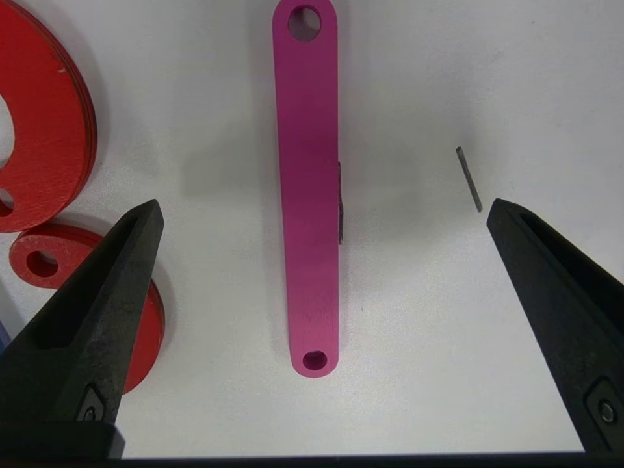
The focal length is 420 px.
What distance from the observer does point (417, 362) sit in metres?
0.170

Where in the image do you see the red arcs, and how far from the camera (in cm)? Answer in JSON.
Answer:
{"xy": [48, 110], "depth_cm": 11.4}

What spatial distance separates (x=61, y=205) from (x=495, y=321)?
15.9 centimetres

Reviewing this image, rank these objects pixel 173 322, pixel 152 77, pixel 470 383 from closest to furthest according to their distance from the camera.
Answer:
1. pixel 152 77
2. pixel 173 322
3. pixel 470 383

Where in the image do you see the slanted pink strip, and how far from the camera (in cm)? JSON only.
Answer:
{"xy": [307, 189], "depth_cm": 12.7}

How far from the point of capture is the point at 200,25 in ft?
0.380

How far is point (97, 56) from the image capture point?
11.6 centimetres

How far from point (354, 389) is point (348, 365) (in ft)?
0.041

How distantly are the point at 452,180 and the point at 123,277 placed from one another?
10.4cm

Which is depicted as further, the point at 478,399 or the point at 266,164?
the point at 478,399

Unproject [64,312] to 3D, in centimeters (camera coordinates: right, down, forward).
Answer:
(-4.9, 1.5, 8.0)

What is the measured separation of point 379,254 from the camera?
5.87 inches

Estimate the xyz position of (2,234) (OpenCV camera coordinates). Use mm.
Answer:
(-102, 0, 134)

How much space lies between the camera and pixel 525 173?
5.57 inches

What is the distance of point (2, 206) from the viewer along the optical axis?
12.8 centimetres

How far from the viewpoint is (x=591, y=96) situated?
13.3 cm

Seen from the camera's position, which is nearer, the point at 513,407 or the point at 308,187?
the point at 308,187

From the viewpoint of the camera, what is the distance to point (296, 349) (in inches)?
6.03

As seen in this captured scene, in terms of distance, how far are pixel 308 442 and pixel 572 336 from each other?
13.0cm
